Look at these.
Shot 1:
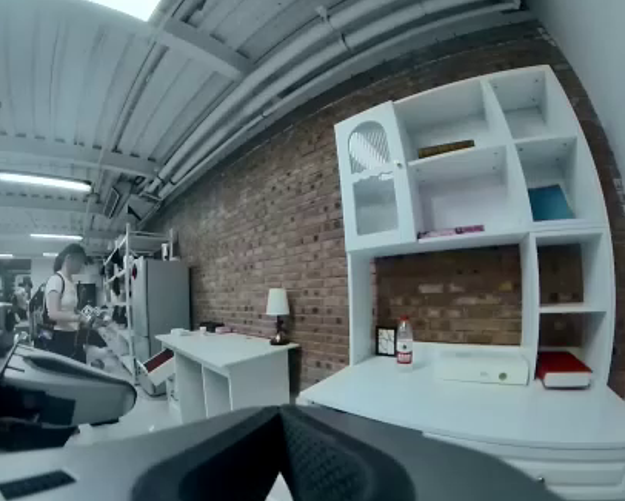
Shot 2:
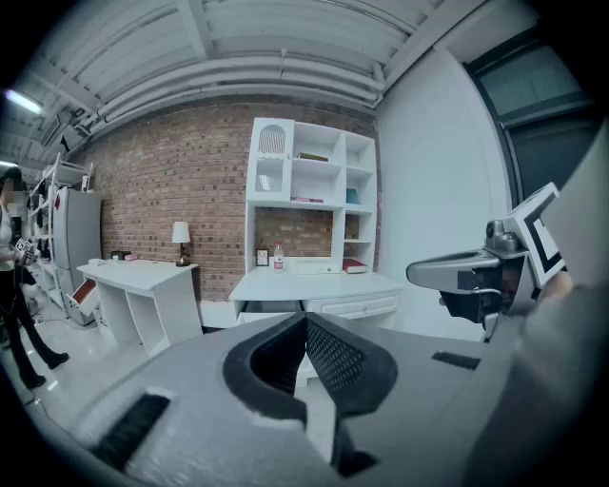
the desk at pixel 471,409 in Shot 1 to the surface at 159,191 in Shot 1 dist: 3.69 metres.
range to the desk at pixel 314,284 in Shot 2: 0.84 metres.
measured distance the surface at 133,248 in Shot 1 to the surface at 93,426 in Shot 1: 2.05 metres.
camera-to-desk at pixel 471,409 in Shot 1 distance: 0.50 metres.
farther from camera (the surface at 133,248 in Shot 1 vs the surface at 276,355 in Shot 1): The surface at 133,248 in Shot 1.
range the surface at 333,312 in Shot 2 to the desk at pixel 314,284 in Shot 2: 0.20 metres.
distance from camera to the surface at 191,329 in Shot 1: 2.41 metres.
